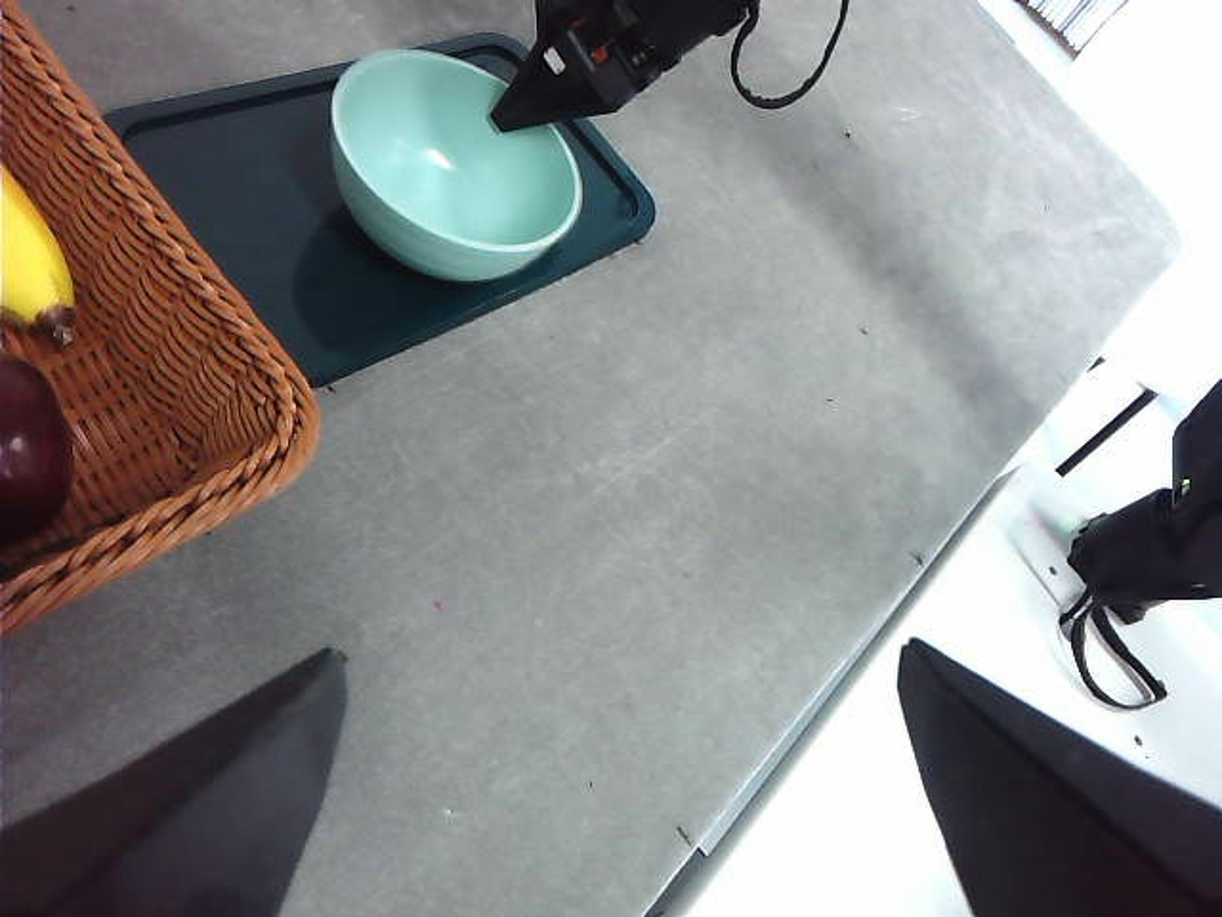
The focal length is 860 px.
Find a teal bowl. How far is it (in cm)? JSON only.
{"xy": [461, 199], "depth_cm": 46.9}
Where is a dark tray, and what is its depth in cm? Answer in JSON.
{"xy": [239, 153], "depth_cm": 42.7}
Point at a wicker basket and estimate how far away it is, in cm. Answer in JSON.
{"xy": [193, 415], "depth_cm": 33.6}
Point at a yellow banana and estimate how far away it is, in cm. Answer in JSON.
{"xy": [35, 281], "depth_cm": 30.9}
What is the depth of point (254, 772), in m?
0.097
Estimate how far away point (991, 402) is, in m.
0.602
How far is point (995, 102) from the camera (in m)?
0.830
